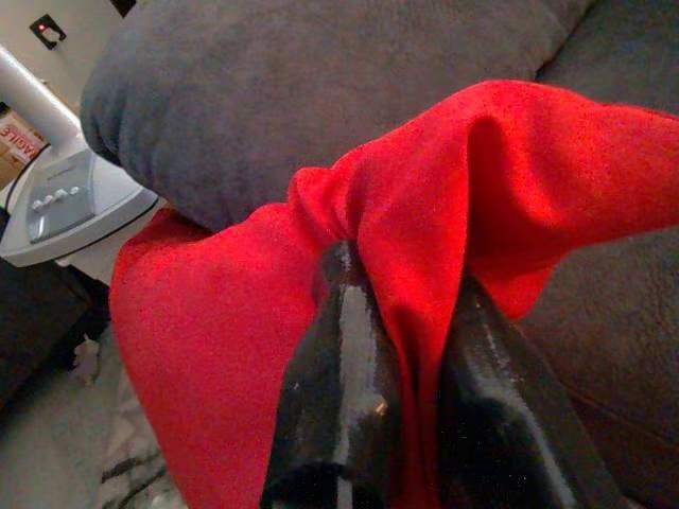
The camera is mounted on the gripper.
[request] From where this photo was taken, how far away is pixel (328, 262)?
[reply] about 8.0 centimetres
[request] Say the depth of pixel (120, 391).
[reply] about 82.8 centimetres
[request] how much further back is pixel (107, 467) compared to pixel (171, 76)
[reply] about 54.7 centimetres
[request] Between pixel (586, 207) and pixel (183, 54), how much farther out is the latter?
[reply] about 12.8 centimetres
